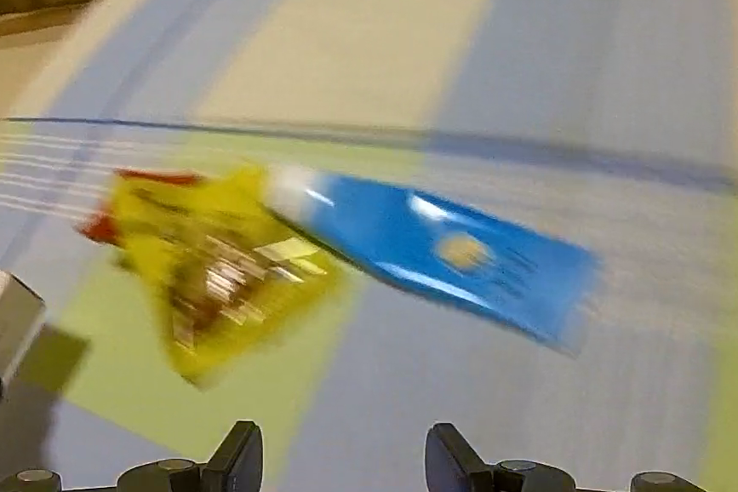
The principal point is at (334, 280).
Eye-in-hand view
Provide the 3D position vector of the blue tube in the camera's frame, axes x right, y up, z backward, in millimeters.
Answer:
(72, 2, -239)
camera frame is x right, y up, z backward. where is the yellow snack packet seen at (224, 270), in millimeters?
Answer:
(-50, 7, -268)
